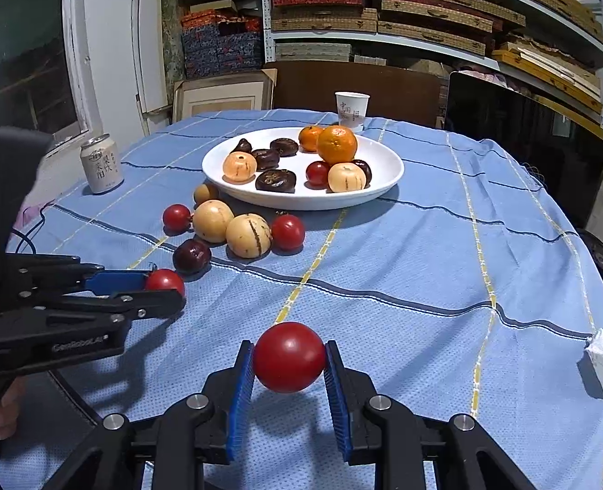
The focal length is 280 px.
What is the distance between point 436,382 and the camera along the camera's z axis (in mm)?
142

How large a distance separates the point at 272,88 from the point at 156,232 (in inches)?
51.23

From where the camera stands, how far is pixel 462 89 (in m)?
0.990

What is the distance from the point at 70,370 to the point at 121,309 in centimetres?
9.4

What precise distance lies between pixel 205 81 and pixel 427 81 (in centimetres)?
118.2

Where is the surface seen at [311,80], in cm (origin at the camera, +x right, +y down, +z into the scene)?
(5.7, -84.2, 126.6)

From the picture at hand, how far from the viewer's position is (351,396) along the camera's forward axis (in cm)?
7.6

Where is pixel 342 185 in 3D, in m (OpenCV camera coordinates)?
(0.043, -0.063, 0.291)

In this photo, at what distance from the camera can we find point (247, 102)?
4.439 ft

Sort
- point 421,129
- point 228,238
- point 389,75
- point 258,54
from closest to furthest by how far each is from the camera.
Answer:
point 228,238
point 421,129
point 389,75
point 258,54

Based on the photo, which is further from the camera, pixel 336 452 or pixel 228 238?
pixel 228 238

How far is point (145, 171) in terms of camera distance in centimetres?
42.7

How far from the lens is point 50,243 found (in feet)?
0.894

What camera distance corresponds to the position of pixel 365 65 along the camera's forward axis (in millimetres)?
1157

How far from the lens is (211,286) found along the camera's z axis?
0.216 metres

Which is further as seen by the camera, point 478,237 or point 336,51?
point 336,51

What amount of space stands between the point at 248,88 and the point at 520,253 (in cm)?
146.0

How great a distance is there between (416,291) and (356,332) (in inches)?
2.59

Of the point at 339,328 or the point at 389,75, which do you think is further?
the point at 389,75

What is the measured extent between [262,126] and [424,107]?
3.175ft

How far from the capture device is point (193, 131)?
60.5 centimetres

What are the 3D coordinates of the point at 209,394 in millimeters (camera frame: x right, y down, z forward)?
(-28, 46, 75)

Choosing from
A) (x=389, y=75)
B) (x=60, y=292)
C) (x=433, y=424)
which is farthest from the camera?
(x=389, y=75)
